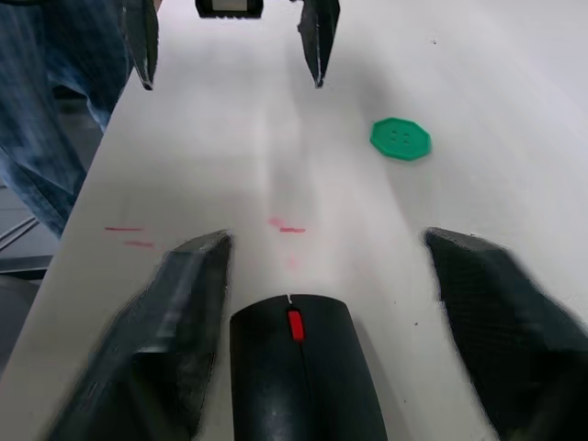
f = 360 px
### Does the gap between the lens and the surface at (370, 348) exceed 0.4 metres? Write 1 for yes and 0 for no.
0

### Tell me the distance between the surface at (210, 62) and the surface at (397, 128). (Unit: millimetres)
182

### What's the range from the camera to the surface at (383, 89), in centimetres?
32.3

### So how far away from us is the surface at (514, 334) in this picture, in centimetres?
6.4

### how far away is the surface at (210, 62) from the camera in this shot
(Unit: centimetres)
33.3

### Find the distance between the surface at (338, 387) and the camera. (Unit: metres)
0.137

